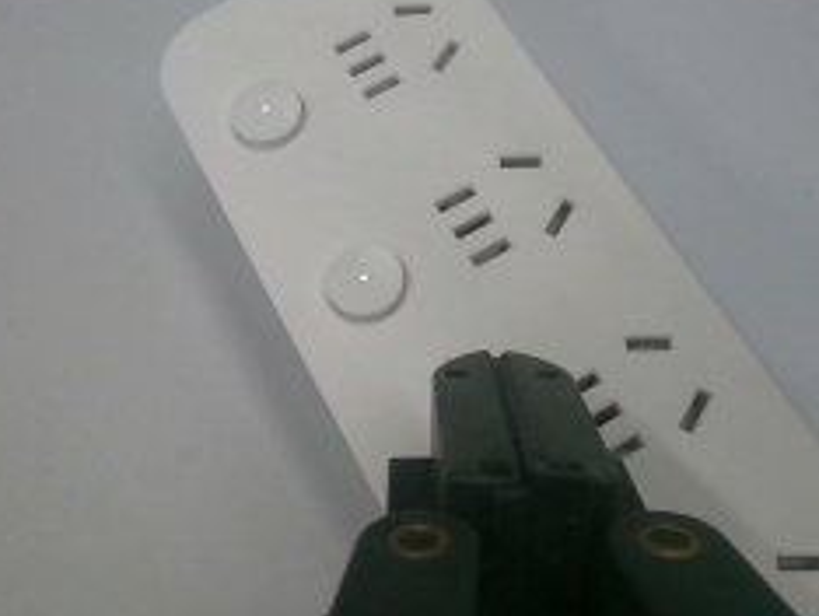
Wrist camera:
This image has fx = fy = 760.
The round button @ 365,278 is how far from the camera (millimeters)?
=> Estimated at 133 millimeters.
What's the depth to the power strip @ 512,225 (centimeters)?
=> Looks like 13.5 centimeters.
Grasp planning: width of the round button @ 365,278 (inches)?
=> The round button @ 365,278: about 0.6 inches.
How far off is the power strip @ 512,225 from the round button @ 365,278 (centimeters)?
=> ~2.8 centimeters
